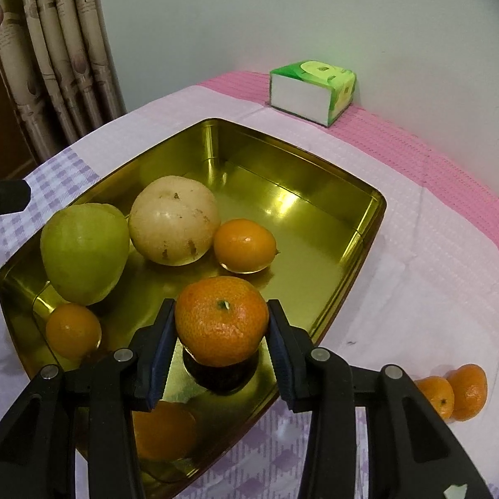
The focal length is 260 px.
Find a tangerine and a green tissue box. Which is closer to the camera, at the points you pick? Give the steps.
Tangerine: pixel (221, 314), depth ~ 9.6 cm
Green tissue box: pixel (315, 91), depth ~ 27.8 cm
Depths: 9.6 < 27.8
Closer: tangerine
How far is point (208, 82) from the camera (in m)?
0.418
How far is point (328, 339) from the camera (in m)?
0.149
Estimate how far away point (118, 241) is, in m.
0.147
